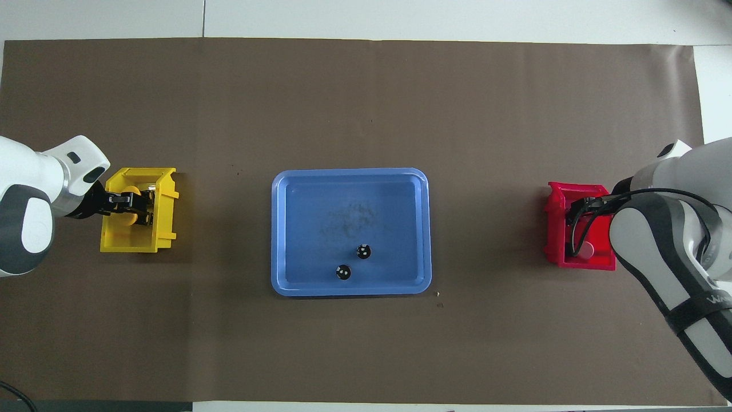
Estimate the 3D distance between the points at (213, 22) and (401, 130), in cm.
50.3
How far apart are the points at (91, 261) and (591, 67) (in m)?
1.184
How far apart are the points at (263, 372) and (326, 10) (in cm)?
81.9
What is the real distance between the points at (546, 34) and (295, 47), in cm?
57.8
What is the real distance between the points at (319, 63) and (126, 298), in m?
0.661
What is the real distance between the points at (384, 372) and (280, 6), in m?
0.852
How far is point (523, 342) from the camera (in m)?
0.821
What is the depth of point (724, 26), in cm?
90.1
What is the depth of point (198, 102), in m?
0.882
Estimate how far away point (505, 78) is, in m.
0.888
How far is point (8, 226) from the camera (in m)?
0.458
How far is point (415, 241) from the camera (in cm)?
84.4
